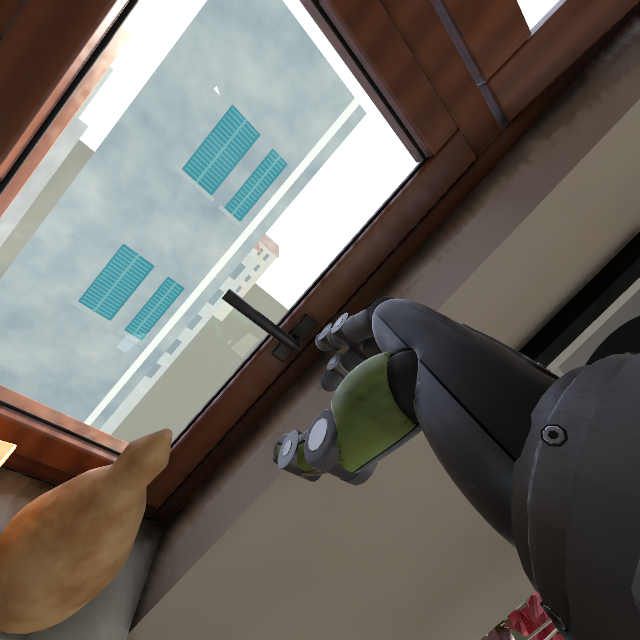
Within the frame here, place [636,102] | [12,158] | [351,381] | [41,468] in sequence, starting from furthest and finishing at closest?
[41,468], [12,158], [636,102], [351,381]

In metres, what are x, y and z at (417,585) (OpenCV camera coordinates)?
(0.160, 0.435, 0.430)

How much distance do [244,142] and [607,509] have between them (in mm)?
5394

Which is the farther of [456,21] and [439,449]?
[456,21]

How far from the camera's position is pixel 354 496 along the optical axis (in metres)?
0.339

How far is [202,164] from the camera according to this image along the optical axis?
430.7 cm

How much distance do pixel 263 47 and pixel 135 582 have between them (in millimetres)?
5938

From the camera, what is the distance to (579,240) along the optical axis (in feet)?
0.953

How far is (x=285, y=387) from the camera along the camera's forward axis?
41.8 cm

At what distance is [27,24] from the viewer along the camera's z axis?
244 millimetres

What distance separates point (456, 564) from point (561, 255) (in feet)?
1.639

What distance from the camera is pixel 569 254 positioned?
29.3 cm

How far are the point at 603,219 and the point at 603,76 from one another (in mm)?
197

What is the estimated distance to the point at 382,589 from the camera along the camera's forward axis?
413 mm

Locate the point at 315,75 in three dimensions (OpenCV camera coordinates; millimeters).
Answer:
(-74, -4020, 4315)

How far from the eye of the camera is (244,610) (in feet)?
1.187

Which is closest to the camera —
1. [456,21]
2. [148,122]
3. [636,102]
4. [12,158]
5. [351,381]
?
[351,381]

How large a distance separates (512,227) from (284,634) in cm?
63.8

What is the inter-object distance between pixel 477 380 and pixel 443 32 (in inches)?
17.98

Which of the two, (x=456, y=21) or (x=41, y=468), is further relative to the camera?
(x=41, y=468)

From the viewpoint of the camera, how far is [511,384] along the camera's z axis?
0.198ft

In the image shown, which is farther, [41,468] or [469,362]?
[41,468]

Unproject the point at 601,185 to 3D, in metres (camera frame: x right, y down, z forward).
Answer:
(0.295, -0.141, 0.275)
